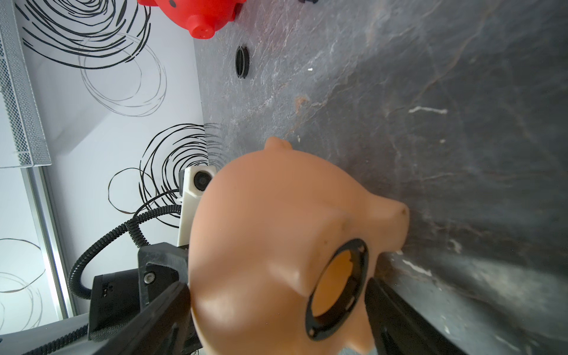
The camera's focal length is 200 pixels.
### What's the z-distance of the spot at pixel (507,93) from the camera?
0.069 meters.

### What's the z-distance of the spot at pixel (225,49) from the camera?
0.323 meters.

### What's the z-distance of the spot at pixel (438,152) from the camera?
0.089 meters.

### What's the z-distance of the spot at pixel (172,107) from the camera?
0.598 meters.

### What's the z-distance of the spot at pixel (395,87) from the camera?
0.101 meters.

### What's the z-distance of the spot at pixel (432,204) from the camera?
0.094 meters.

